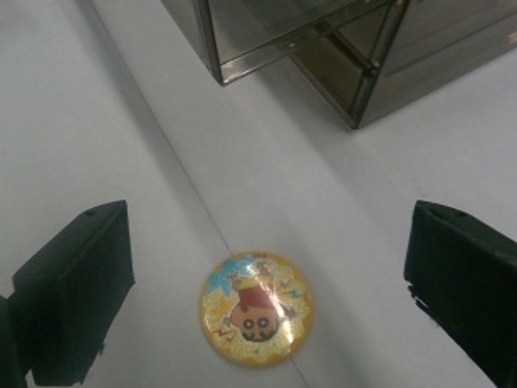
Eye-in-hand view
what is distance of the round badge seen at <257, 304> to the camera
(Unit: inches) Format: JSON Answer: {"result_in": 5.6}
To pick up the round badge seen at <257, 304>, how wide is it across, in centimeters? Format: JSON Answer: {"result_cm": 4.4}
